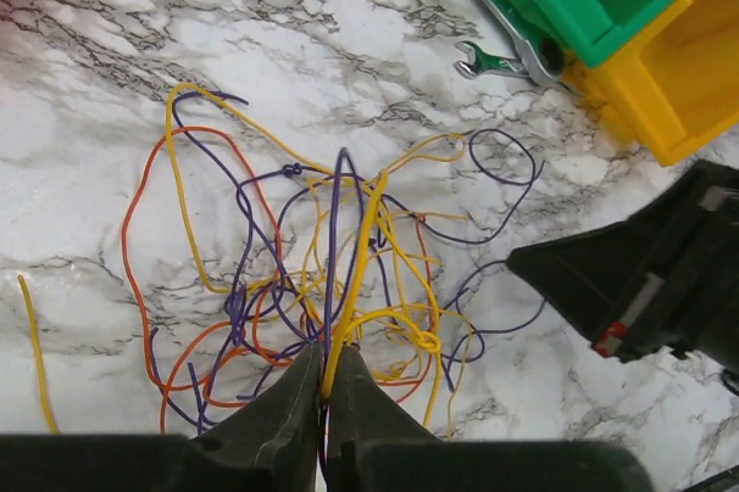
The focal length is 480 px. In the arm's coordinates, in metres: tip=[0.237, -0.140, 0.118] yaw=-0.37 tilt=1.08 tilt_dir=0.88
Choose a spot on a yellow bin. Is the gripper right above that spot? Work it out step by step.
Yellow bin: at (672, 112)
Spot straight below the gripper: (233, 357)
Error right in the image ~ 0.328 m
Error up in the image ~ 0.193 m
Image right, in the arm's axes = (cos(yaw), sin(yaw)) = (cos(-0.37), sin(-0.37)) = (0.932, -0.362)
Image up, in the arm's axes = (-sin(yaw), cos(yaw)) = (0.362, 0.932)
Move = error right * image right + error up * image up = 0.328 * (0.932, -0.362) + 0.193 * (0.362, 0.932) = (0.376, 0.061) m
Target = tip + move = (0.237, -0.140) + (0.376, 0.061) = (0.613, -0.079) m
Distance to move = sqrt(0.376**2 + 0.061**2) = 0.381 m
Lined up (within 0.02 m)? 0.381 >= 0.02, so no
